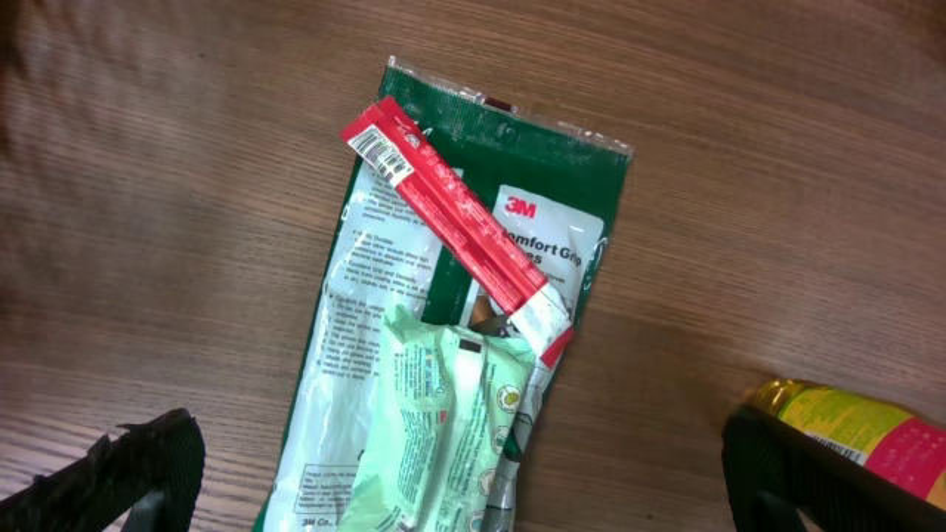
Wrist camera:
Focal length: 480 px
If a robot used the green packet near (454, 371)'s position as its estimate of where the small bottle near (878, 435) is, which way would that estimate be off in the image, right or left? left
Which direction, right or left from the camera's perspective, does the green packet near (454, 371) travel if someone pushes it directly away from the small bottle near (878, 435)? left
